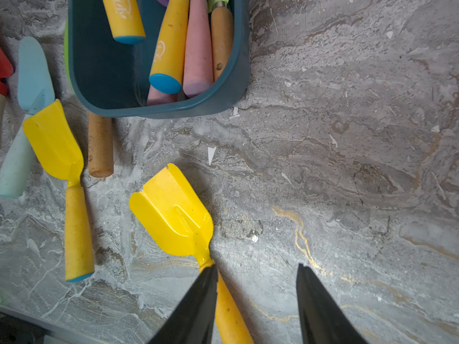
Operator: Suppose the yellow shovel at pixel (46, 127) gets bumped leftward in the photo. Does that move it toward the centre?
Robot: no
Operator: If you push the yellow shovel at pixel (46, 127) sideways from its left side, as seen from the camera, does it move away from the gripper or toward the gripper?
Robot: toward the gripper
